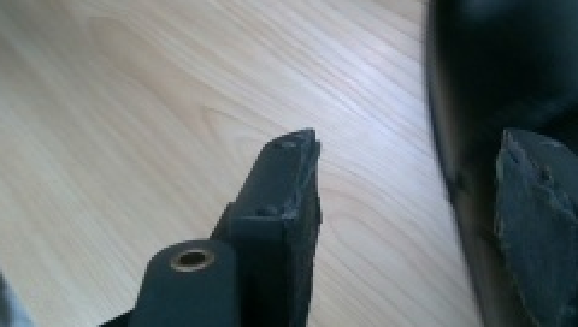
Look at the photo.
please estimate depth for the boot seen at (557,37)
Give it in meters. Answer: I'd say 0.153 m.
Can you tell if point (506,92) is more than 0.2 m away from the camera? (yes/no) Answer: No.
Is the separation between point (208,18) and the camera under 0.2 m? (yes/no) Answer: No.
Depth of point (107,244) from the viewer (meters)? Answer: 0.271 m, roughly.
